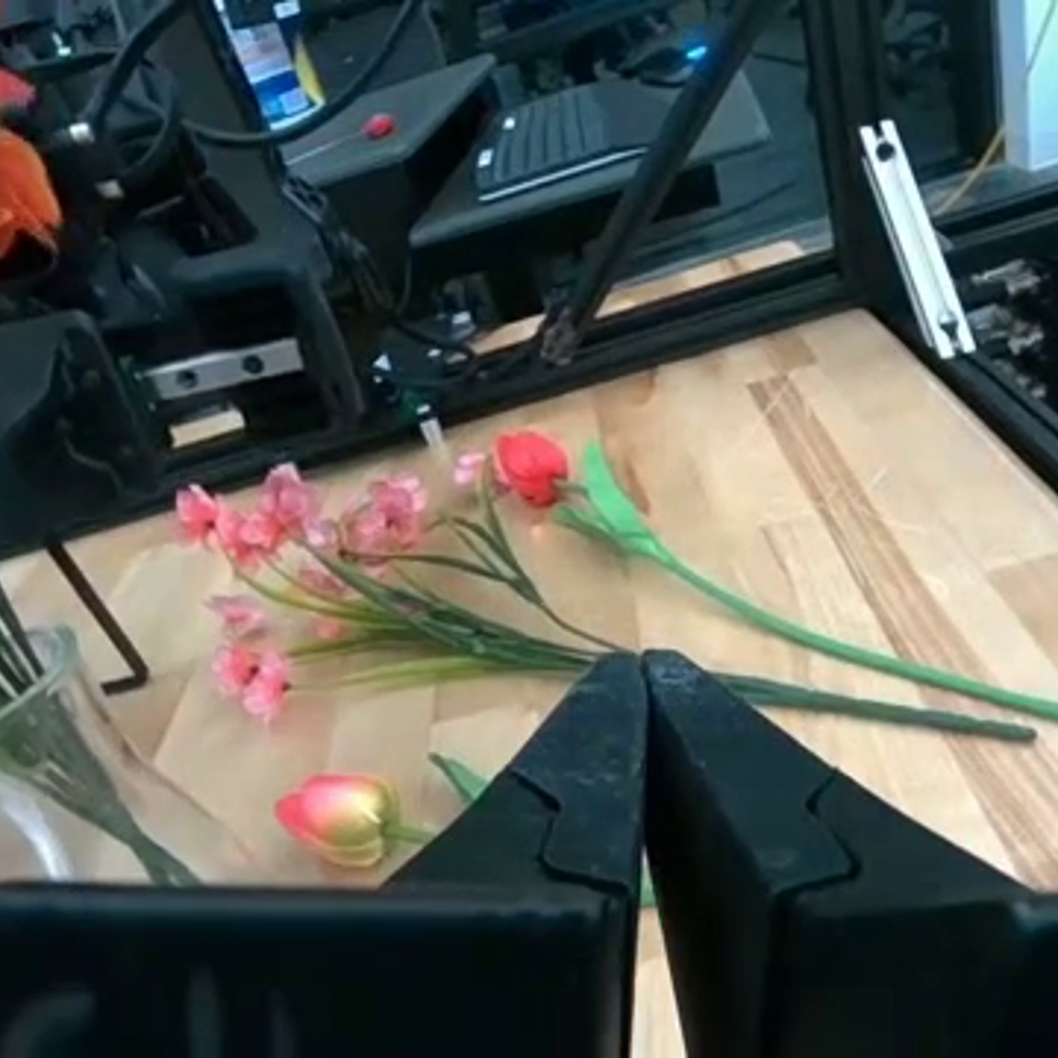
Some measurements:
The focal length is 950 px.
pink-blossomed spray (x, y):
(x=283, y=506)
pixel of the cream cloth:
Cream cloth not visible
